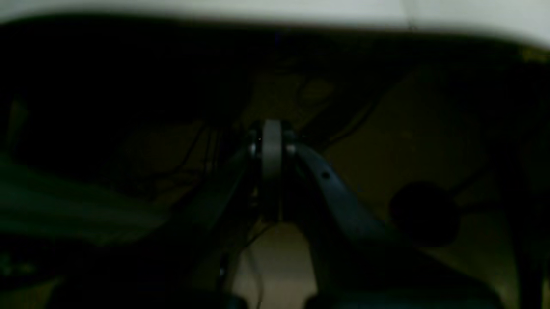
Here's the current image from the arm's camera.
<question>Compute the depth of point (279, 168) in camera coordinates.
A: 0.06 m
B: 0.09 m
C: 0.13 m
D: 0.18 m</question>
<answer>B</answer>
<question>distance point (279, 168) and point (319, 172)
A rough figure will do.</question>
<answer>0.02 m.</answer>
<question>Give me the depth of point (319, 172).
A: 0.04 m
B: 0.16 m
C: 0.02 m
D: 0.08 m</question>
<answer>D</answer>
